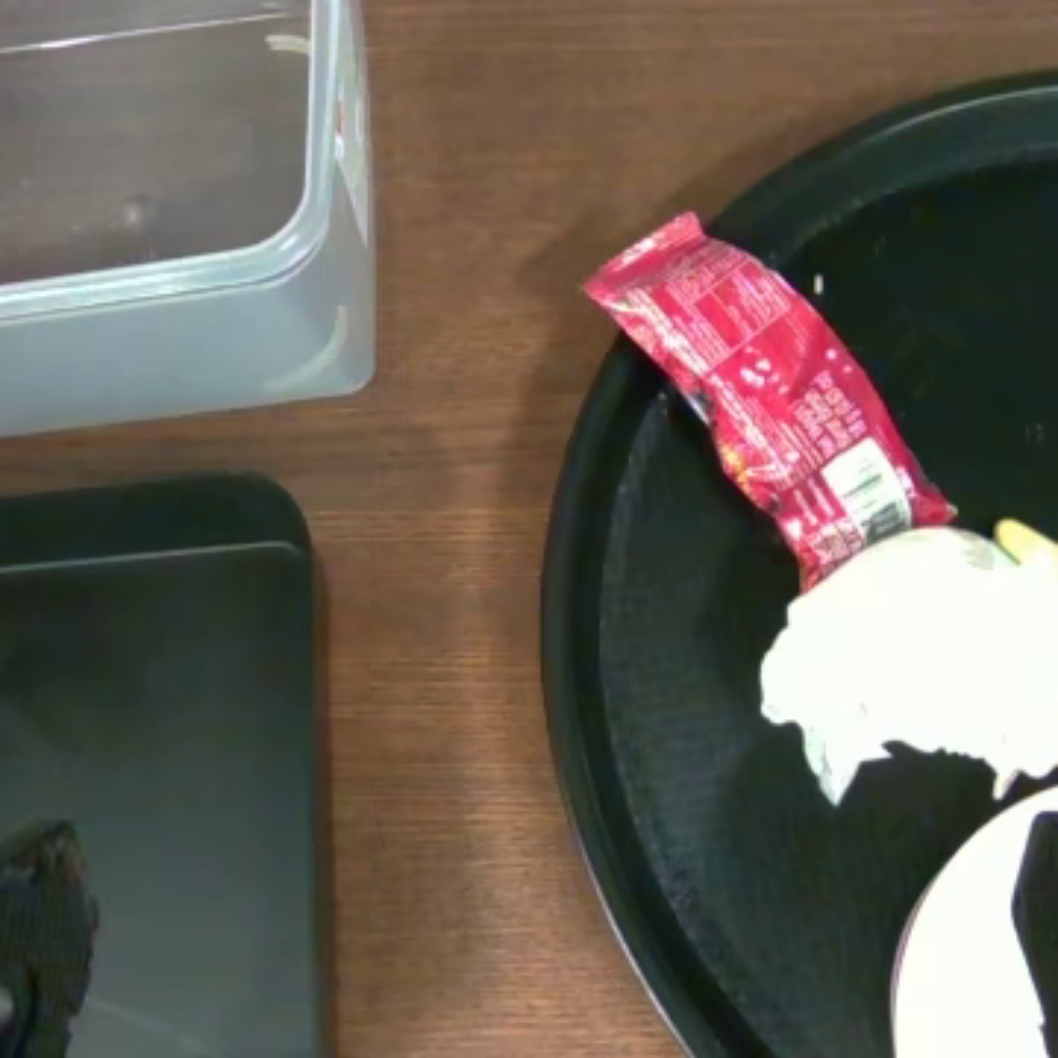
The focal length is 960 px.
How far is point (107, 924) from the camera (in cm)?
26.9
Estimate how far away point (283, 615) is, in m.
0.292
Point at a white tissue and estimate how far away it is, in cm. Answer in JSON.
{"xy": [915, 659], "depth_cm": 24.7}
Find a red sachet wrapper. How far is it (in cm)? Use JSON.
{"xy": [706, 307], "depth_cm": 27.7}
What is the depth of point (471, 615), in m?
0.291
